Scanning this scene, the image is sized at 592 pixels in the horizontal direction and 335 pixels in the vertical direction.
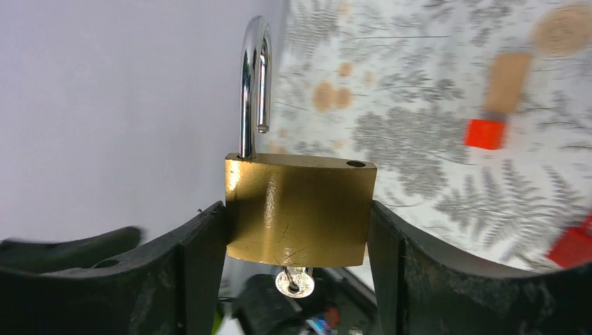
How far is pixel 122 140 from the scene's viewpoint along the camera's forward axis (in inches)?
20.08

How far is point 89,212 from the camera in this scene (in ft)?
1.712

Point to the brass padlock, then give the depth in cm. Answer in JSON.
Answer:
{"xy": [298, 209], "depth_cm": 13.2}

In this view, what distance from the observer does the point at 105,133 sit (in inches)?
19.32

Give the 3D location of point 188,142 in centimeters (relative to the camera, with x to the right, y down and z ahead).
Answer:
(-21.4, -5.6, 58.3)

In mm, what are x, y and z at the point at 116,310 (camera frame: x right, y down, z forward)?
(-34, 26, 56)

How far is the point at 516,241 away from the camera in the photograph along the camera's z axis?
0.277 m

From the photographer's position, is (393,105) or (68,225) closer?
(393,105)

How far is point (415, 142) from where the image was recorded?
347 mm

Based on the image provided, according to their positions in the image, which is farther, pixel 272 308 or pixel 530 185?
pixel 272 308

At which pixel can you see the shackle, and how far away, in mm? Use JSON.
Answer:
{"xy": [253, 84], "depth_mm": 125}

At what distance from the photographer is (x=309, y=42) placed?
472 millimetres

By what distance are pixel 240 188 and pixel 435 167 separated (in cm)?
26.7

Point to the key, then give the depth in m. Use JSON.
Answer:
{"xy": [294, 283], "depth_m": 0.165}

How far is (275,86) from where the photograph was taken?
55.2 cm

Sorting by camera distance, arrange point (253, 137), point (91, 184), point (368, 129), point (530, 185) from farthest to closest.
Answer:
point (91, 184)
point (368, 129)
point (530, 185)
point (253, 137)

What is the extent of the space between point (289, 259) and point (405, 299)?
0.062 m

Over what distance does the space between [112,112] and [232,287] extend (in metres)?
0.451

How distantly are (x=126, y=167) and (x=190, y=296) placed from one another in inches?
20.43

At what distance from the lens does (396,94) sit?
360 millimetres
